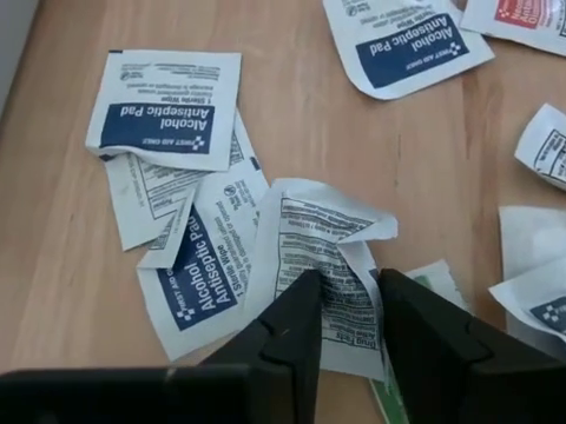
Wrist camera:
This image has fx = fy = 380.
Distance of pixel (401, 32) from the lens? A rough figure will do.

around 14 cm

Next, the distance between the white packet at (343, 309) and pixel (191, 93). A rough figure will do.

around 9 cm

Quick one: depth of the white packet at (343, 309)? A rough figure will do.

around 10 cm

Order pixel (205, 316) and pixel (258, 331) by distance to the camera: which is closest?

pixel (258, 331)

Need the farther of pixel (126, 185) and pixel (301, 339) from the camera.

pixel (126, 185)

